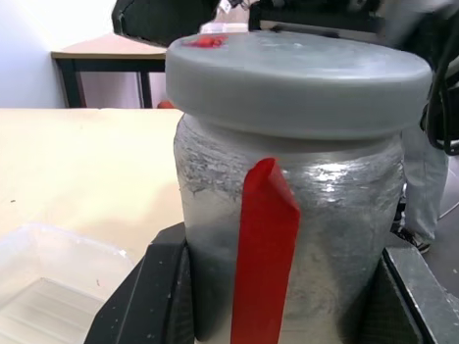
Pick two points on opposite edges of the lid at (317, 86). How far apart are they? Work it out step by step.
Physical span ≈ 4.4 cm
Edges: (166, 73), (426, 97)
Apparent span = √((426 - 166)² + (97 - 73)²) = 261 px
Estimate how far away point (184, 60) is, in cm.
6.3
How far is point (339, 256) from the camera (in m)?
0.067
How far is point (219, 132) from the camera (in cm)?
6.5
